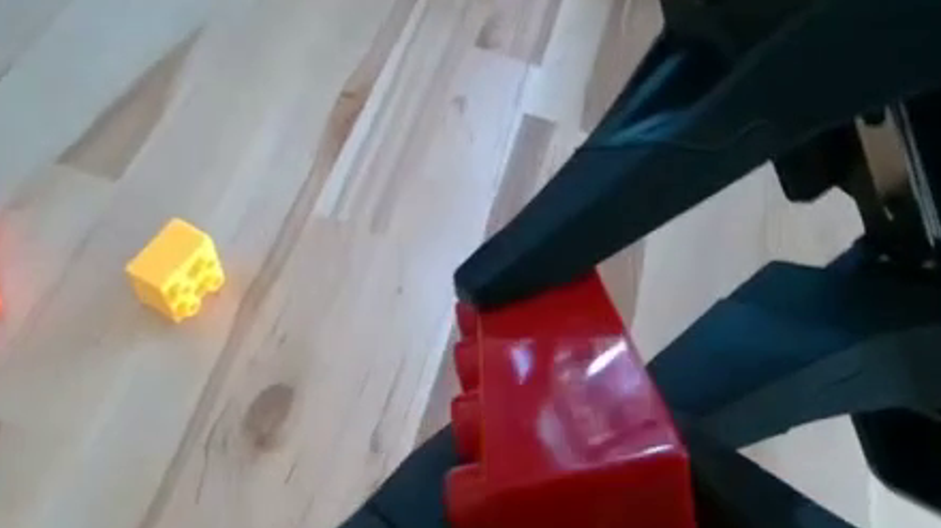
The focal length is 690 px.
Question: If the arm slides the red block seen at (567,488) to the right in the image, does that move it toward or away from the yellow-orange studded plastic brick seen at (174,270)?
Answer: Away from

Question: If the robot exchanged the positions of the yellow-orange studded plastic brick seen at (174,270) and the red block seen at (567,488), would the yellow-orange studded plastic brick seen at (174,270) appear on the left or right of the red block seen at (567,488)?
Answer: Right

Question: In standard image coordinates, where y grows downward, which of the yellow-orange studded plastic brick seen at (174,270) or the red block seen at (567,488) has the larger y value?
Answer: The red block

Question: Suppose a person claims the red block seen at (567,488) is closer to the lens than the yellow-orange studded plastic brick seen at (174,270). Is that person wrong or right?
Answer: Right

Question: Under the convention that brightness falls off with distance from the lens in a depth image, which object shows up more brightly, the red block seen at (567,488) or the yellow-orange studded plastic brick seen at (174,270)?
Answer: The red block

